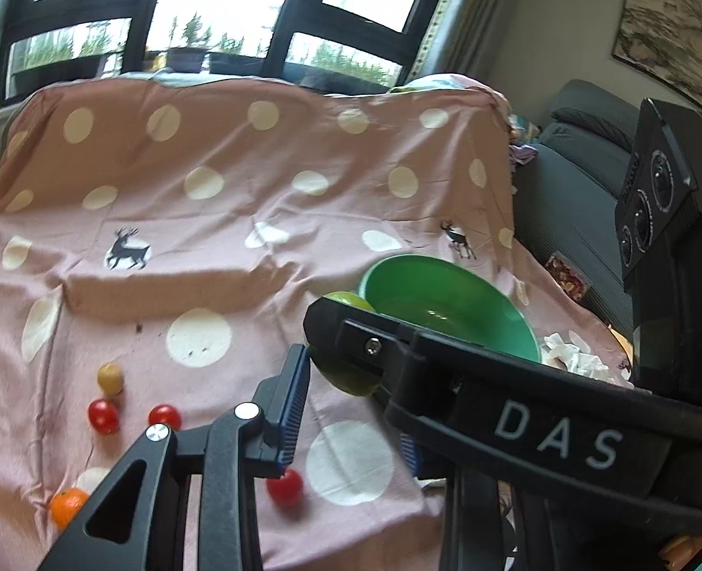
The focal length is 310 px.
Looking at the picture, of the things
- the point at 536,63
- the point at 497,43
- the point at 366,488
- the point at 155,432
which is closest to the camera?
the point at 155,432

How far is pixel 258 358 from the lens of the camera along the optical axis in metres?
0.279

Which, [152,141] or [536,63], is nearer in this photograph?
[152,141]

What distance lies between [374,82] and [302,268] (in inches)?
55.58

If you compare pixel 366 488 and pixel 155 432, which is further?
pixel 366 488

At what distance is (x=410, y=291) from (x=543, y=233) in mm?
533

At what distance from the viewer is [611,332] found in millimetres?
504

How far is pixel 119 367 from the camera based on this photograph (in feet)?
0.659

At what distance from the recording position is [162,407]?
0.189 m

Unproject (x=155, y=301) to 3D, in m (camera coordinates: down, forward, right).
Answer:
(0.018, 0.274, -0.207)

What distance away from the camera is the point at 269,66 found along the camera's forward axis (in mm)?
963

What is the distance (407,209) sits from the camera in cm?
60.9

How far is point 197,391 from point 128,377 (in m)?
0.070

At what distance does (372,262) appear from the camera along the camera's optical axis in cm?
42.6

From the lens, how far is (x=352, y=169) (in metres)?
0.602

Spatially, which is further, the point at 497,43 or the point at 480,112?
the point at 497,43

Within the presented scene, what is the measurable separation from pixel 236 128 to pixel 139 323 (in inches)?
16.29

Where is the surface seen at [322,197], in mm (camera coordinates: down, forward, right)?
(-164, 548, -53)

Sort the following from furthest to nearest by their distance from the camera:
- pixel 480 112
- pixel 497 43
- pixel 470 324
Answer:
pixel 497 43 → pixel 480 112 → pixel 470 324

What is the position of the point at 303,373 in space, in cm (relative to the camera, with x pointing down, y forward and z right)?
(3.2, 10.6, -1.7)

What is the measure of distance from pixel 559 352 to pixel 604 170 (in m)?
0.693

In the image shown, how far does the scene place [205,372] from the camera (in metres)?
0.250

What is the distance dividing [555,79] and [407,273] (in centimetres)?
126.2
